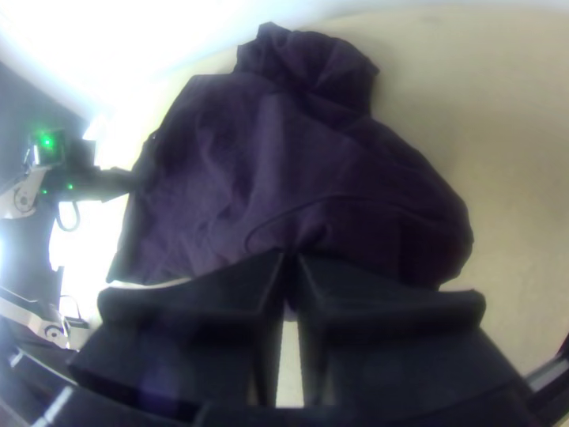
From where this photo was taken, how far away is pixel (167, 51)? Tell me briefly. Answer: Pixel (167, 51) lies at roughly 657 mm from the camera.
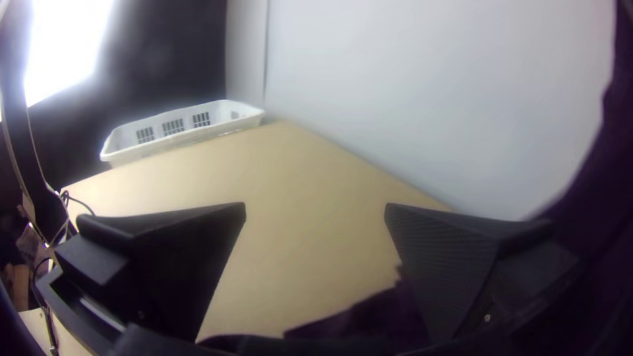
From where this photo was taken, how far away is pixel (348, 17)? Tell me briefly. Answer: Pixel (348, 17) lies at roughly 609 mm from the camera.
